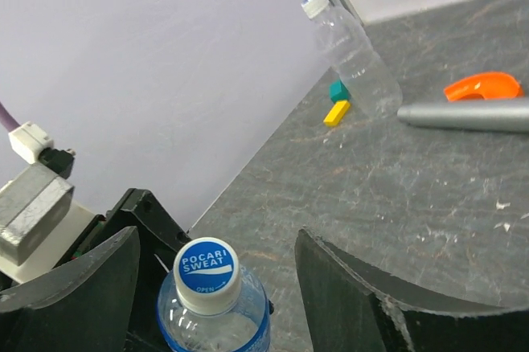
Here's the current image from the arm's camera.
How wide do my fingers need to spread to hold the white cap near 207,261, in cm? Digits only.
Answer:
2.7
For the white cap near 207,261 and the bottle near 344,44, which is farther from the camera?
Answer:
bottle
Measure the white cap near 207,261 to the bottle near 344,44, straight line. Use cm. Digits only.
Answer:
43.4
